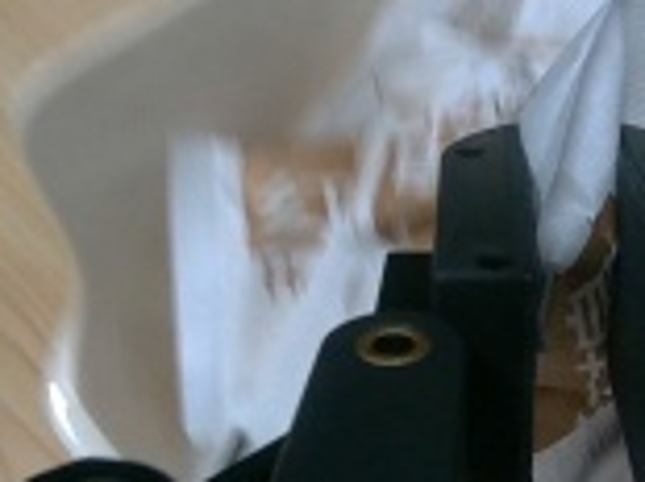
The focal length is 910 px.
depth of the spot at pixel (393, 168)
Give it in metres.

Somewhere near 0.148m.

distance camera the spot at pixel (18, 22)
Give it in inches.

Estimated at 12.0in.

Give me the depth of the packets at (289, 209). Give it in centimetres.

It's about 15.8cm away.

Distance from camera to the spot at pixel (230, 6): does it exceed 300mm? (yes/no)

No

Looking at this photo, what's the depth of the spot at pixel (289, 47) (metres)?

Its depth is about 0.159m.

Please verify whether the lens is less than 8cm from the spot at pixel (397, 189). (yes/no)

No

